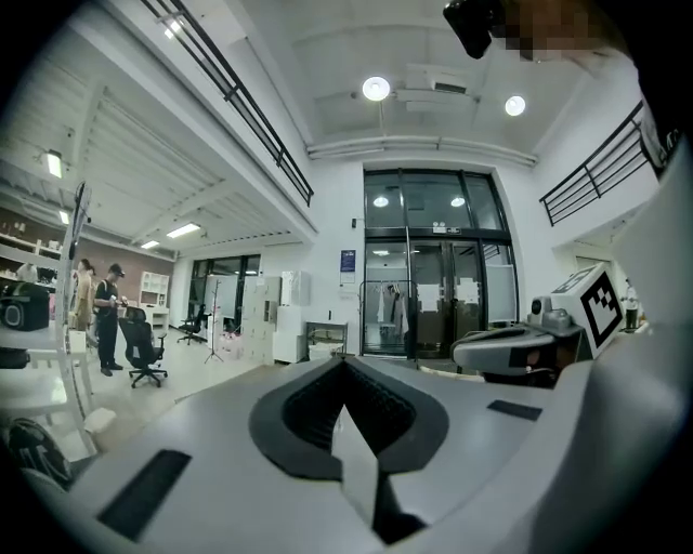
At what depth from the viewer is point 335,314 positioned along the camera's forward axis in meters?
3.016

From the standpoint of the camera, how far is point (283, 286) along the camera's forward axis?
9.789 feet

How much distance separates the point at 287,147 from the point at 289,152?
11.3 centimetres

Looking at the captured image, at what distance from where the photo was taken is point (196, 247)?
13.126 feet

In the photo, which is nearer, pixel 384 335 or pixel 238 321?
pixel 384 335

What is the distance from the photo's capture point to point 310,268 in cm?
328.6

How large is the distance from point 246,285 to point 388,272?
115.13 inches

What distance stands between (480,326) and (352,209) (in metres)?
3.630

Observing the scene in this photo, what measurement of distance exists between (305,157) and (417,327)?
15.171 ft

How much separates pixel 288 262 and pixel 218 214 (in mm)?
1703

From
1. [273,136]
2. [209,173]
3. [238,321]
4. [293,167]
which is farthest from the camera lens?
[238,321]

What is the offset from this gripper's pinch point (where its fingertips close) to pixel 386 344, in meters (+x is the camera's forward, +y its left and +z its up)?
(2.924, -0.847, -1.271)

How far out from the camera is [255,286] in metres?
3.019

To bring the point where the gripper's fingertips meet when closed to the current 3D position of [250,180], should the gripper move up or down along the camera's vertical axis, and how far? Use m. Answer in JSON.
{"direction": "up", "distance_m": 1.133}

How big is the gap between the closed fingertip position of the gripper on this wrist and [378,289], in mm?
3066

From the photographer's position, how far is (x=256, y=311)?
114.74 inches

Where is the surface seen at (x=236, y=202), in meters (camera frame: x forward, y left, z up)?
(2.256, 1.730, 1.227)

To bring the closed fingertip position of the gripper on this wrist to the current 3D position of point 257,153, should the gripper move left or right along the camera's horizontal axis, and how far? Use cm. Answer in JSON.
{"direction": "left", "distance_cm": 94.5}

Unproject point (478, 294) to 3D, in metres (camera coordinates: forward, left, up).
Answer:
(2.784, -2.779, -0.352)

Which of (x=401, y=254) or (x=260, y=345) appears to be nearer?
(x=260, y=345)

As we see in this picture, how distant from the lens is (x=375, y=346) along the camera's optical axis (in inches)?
120.64

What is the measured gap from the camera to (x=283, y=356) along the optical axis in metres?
2.603

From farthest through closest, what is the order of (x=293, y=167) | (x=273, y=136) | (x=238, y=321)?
1. (x=238, y=321)
2. (x=293, y=167)
3. (x=273, y=136)

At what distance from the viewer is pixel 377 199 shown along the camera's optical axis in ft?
11.850

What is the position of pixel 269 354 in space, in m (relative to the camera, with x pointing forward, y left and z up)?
(2.710, 1.359, -1.420)

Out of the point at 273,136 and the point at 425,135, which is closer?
the point at 273,136

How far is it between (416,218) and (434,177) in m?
1.376
